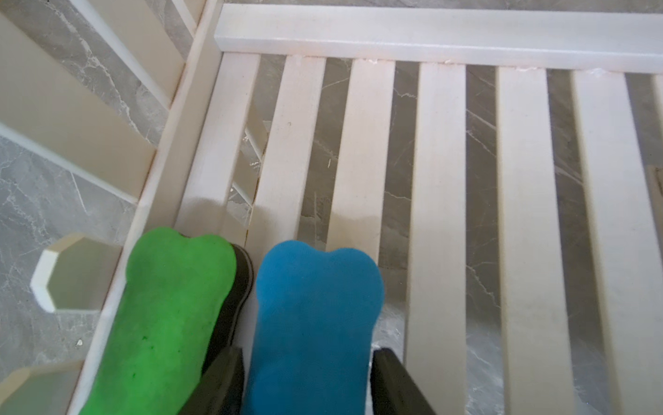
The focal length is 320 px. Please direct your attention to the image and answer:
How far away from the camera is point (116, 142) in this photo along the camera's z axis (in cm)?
10.0

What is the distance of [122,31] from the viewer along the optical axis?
0.10m

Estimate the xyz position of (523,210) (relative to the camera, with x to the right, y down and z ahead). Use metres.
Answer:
(0.068, 0.000, 0.122)

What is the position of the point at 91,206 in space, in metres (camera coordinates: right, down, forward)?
(-0.212, -0.001, 0.261)

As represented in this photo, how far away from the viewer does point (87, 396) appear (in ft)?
0.31

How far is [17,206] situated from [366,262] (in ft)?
1.11

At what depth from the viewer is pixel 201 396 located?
7.3 centimetres

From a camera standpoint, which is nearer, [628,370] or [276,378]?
[276,378]

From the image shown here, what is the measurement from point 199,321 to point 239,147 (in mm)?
71

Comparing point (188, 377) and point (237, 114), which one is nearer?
point (188, 377)

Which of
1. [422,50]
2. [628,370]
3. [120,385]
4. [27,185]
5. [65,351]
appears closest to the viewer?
[120,385]

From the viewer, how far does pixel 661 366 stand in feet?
0.35

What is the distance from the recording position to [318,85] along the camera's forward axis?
13.9 centimetres

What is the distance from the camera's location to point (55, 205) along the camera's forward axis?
0.858 ft

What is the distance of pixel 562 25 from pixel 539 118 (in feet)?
0.13

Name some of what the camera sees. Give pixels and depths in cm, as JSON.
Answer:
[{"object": "blue eraser", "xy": [315, 291], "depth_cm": 9.7}, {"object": "green eraser", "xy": [174, 316], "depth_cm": 9.3}]

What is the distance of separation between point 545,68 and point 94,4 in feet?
0.55

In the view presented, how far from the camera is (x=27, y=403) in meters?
0.08
